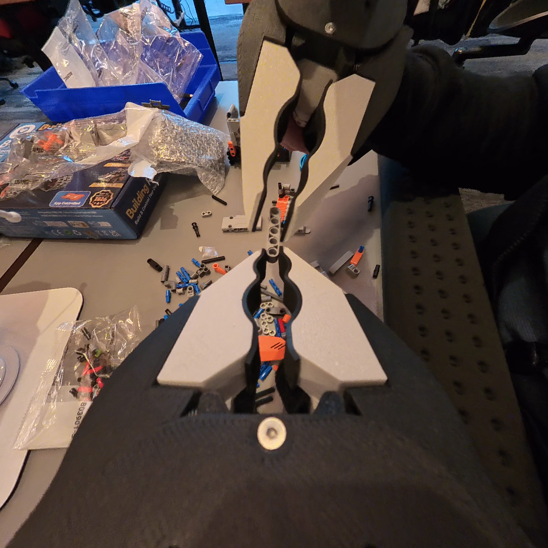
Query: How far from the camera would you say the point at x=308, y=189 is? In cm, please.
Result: Roughly 13.6 cm from the viewpoint.
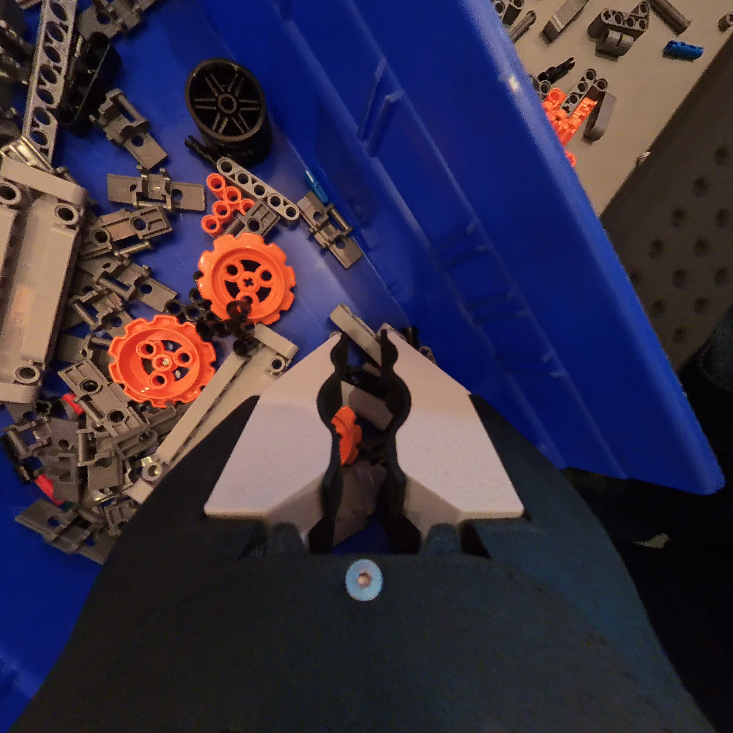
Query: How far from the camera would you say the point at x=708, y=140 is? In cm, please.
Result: Roughly 16.9 cm from the viewpoint.
